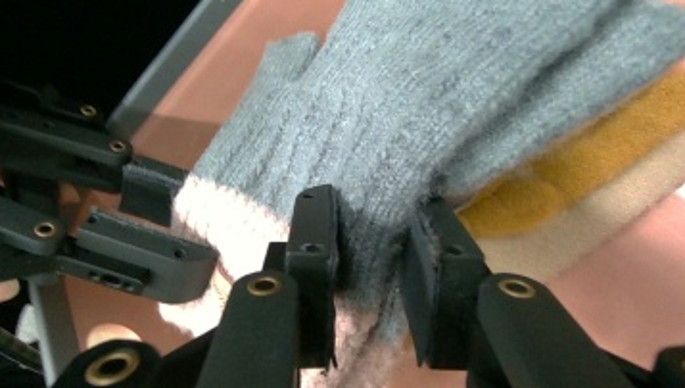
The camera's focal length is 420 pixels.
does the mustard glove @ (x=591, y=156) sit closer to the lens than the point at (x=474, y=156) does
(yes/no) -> no
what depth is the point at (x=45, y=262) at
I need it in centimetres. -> around 11.3 centimetres
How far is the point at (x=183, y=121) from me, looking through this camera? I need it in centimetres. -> around 18.4 centimetres
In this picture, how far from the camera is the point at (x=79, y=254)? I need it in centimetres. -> around 11.7 centimetres
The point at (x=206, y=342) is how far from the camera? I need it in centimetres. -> around 6.4 centimetres
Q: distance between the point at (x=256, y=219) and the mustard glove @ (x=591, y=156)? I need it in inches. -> around 4.3 inches
